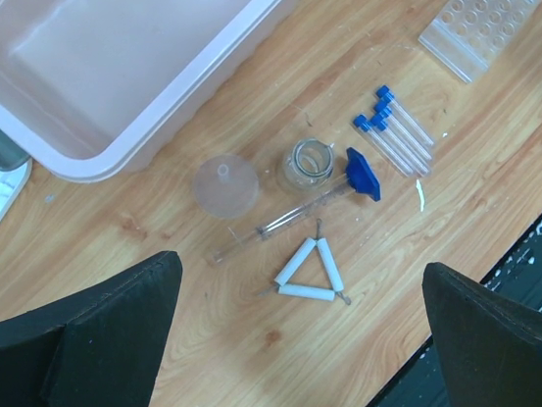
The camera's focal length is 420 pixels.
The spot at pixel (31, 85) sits 406 millimetres from the camera.
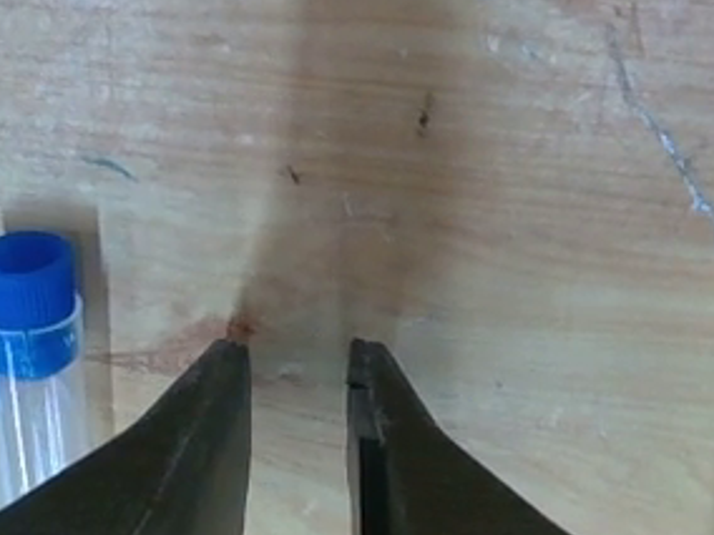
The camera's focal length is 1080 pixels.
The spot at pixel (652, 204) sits 139 millimetres from the camera.
